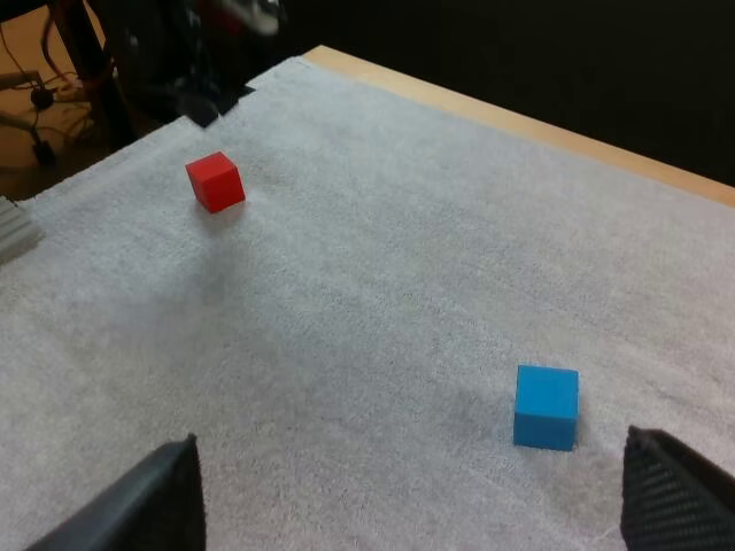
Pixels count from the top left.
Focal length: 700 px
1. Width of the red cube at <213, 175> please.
I'd estimate 0.050 meters.
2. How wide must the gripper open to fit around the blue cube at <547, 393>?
Roughly 0.039 meters.
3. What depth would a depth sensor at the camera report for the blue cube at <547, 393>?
Approximately 0.467 meters.
